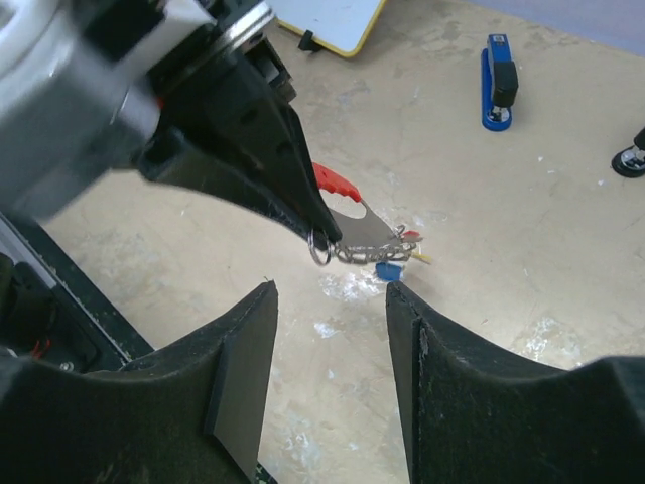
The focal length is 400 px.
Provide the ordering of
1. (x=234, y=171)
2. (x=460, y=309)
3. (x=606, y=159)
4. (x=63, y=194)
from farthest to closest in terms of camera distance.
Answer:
(x=606, y=159) → (x=460, y=309) → (x=234, y=171) → (x=63, y=194)

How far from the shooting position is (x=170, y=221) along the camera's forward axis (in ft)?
1.749

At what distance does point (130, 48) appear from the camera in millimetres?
91

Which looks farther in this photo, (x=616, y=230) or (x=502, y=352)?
(x=616, y=230)

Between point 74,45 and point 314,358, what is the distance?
37.9cm

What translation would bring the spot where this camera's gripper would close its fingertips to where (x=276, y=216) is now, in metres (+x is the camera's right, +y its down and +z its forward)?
(-0.024, -0.031, 0.044)

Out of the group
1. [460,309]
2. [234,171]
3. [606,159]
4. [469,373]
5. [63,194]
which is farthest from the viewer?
[606,159]

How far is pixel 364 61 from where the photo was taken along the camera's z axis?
0.617 m

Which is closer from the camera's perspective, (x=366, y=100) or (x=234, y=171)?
(x=234, y=171)

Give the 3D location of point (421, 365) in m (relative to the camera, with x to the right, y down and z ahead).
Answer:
(0.021, 0.026, 0.088)

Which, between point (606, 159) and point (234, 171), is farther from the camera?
point (606, 159)

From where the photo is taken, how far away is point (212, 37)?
12.8 centimetres

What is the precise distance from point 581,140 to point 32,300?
0.689m

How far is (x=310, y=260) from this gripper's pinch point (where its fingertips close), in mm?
325

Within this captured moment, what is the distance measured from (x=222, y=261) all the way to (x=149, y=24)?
416 millimetres

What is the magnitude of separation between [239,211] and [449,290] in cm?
28.3

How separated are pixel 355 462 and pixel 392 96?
47.4cm

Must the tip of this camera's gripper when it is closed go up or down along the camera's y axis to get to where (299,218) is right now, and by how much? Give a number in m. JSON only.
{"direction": "up", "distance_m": 0.031}

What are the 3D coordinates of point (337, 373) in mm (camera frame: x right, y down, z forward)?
(8, 131, 410)

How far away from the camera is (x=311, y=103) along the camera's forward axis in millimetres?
593

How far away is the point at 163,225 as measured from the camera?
1.747ft

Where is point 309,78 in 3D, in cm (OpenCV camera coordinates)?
(-3.0, -26.5, 61.8)

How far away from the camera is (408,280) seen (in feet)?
1.451

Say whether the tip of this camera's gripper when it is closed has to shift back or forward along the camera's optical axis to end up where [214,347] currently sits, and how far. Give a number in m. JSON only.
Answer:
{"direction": "back", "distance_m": 0.065}

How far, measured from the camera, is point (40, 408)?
3.6 cm

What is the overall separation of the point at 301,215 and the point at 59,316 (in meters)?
0.436

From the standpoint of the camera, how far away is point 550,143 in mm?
496
